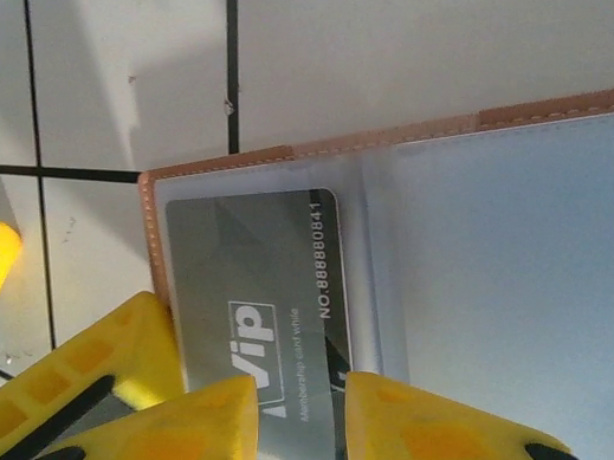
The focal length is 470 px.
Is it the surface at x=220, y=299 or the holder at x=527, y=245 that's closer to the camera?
holder at x=527, y=245

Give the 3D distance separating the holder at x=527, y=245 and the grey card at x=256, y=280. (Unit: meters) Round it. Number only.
0.06

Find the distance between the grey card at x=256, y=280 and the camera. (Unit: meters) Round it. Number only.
0.12

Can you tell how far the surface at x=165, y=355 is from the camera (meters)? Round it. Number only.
0.13

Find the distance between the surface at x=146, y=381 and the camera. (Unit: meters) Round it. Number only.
0.11

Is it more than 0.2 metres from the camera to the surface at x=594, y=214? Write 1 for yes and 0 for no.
0

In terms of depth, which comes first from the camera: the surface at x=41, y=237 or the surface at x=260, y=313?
surface at x=260, y=313

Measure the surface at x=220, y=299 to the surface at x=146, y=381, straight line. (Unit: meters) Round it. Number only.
0.03

